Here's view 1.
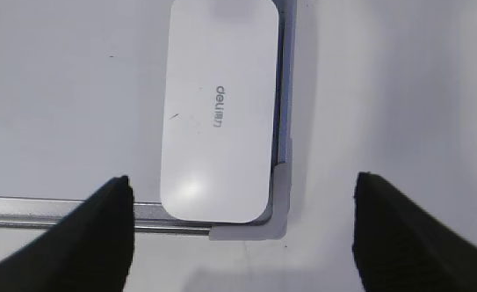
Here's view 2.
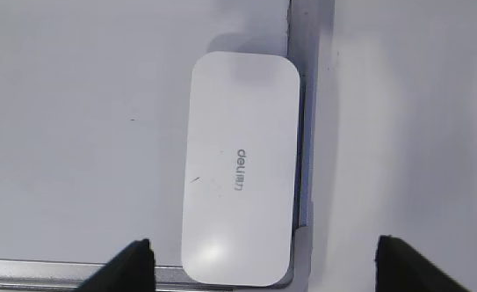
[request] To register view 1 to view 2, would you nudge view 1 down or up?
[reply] down
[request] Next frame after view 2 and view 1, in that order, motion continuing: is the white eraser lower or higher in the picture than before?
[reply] higher
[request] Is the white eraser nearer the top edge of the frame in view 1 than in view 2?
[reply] yes
